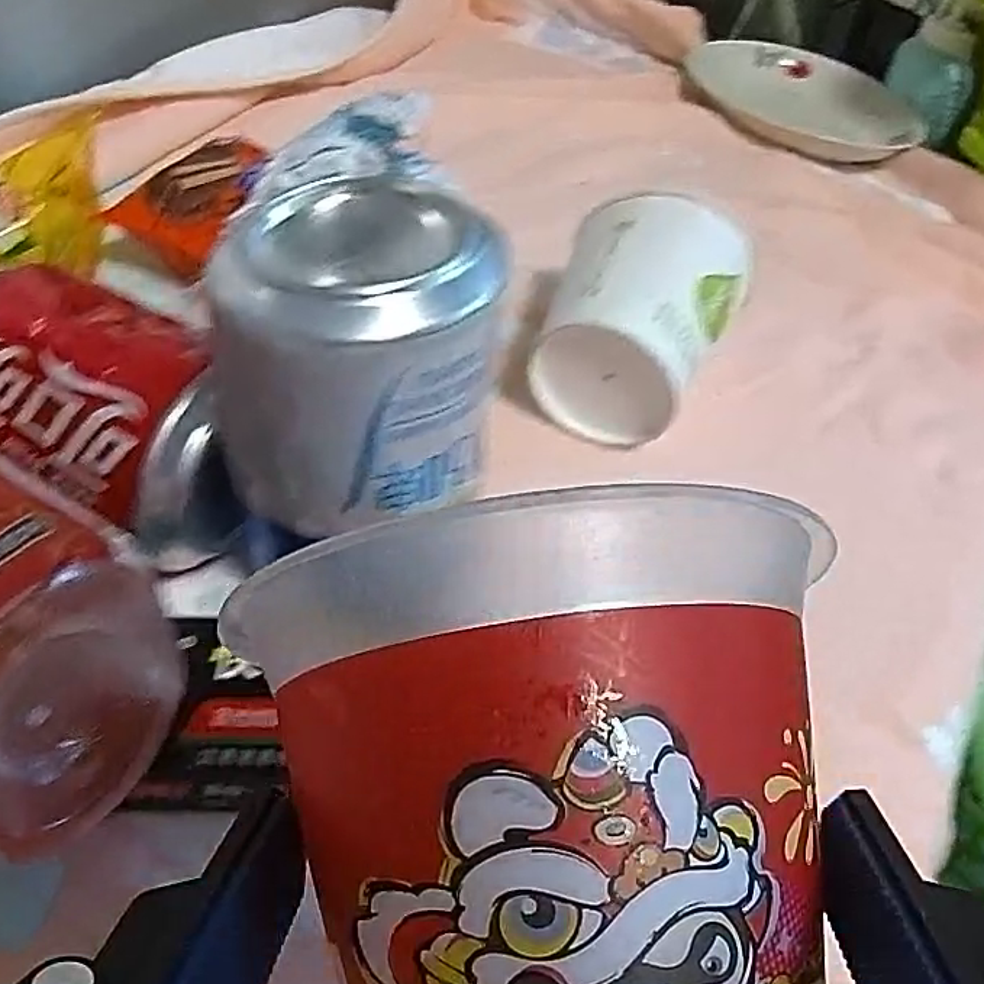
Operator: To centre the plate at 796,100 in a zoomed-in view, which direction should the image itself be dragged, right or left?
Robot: Left.
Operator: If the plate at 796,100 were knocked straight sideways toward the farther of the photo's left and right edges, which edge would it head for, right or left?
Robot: Left.
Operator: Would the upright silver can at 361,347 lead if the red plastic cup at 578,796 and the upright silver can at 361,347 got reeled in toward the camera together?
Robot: No.
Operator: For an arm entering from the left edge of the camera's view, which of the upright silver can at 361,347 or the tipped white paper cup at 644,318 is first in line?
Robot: The upright silver can.
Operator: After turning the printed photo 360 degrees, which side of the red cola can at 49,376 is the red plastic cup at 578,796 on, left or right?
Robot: Right.
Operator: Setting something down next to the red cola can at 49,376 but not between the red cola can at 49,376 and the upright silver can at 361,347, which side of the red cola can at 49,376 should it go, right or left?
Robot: Left.
